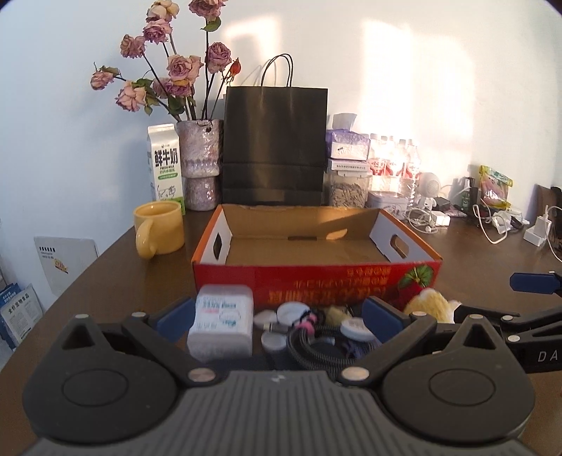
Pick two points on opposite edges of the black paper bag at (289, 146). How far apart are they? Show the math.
Real size ≈ 25.1 cm
Edges: (223, 145), (326, 147)
Size in pixels = sqrt((326 - 223)^2 + (147 - 145)^2) = 103 px
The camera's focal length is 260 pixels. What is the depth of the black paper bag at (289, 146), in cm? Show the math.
Depth = focal length * real size / size in pixels = 260 * 25.1 / 103 = 63.4 cm
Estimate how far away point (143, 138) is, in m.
0.690
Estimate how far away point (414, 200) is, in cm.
74.7
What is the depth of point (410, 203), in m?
0.744
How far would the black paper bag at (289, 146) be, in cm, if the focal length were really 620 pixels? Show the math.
Depth = focal length * real size / size in pixels = 620 * 25.1 / 103 = 151.1 cm
